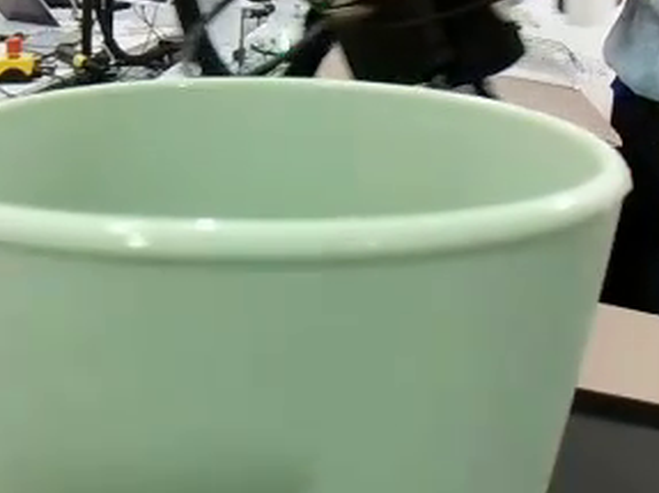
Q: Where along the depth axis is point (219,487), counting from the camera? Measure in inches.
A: 2.4 inches
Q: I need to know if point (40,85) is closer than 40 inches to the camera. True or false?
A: false
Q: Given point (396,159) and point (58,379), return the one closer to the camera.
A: point (58,379)
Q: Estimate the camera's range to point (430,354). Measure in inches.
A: 2.4 inches
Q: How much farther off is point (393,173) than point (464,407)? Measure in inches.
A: 2.1 inches
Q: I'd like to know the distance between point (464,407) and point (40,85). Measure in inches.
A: 71.4 inches
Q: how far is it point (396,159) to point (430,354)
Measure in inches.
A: 2.4 inches
